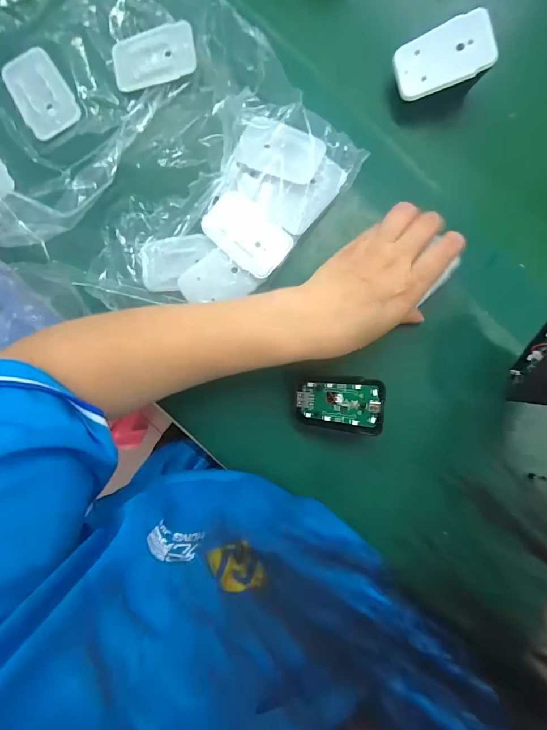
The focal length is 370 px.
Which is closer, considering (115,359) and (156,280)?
(115,359)

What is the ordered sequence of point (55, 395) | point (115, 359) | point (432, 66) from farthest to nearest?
point (432, 66) > point (115, 359) > point (55, 395)

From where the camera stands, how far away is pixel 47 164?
0.312 metres

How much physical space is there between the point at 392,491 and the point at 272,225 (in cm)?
25.2

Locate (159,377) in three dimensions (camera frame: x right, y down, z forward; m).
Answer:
(-0.077, 0.009, 0.252)

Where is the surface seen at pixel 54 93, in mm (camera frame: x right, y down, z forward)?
(-182, -225, 308)

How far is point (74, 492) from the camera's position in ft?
0.689

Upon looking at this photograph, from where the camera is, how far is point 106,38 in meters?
0.311

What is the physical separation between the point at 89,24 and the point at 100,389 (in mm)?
312

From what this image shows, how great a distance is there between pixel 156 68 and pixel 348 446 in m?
0.358

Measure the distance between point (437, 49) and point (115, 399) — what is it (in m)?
0.353

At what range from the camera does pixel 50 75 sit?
310 mm

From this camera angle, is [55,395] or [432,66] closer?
[55,395]

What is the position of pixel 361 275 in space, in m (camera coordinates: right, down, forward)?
(0.060, -0.061, 0.251)

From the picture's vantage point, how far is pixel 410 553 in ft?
1.047

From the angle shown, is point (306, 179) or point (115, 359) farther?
point (306, 179)

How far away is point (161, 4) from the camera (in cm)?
30.1

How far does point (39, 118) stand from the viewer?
1.016ft

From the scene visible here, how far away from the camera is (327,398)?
0.978 ft

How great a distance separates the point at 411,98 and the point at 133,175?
0.231 meters

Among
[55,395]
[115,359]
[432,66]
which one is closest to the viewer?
[55,395]

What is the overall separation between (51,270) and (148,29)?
215 millimetres

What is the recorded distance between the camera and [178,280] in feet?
1.005
